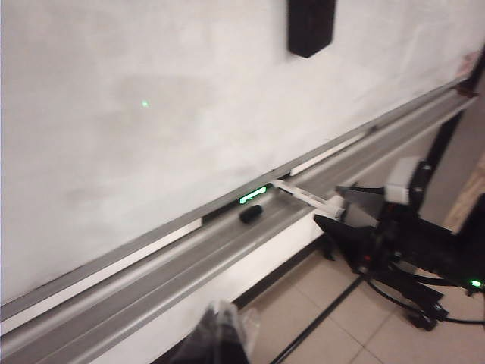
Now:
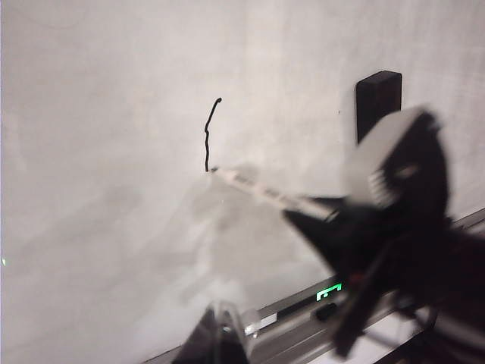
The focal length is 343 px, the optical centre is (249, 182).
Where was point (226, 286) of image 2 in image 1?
[134, 194]
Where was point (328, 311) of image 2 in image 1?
[252, 212]
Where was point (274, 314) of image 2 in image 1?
[198, 219]
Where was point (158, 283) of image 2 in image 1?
[34, 195]
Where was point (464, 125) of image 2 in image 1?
[396, 7]
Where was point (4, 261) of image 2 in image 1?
out of view
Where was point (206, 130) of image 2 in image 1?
out of view
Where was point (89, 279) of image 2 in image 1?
out of view
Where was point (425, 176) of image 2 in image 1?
moved
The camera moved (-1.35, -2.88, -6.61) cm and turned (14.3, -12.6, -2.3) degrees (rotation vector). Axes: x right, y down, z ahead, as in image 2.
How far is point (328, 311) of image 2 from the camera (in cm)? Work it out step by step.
In image 1: (252, 212)
Lens distortion: small
Without the rotation = (252, 212) rotated by (-14.3, 12.6, 2.3) degrees = (328, 306)
Shift in y = 306 - 311 = -5 px, too small to triangulate
Depth ≈ 50.9 cm
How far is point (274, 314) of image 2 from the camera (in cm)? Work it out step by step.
In image 1: (198, 219)
Lens distortion: small
Without the rotation = (198, 219) rotated by (-14.3, 12.6, 2.3) degrees = (270, 309)
Shift in y = 309 - 314 = -5 px, too small to triangulate
Depth ≈ 48.7 cm
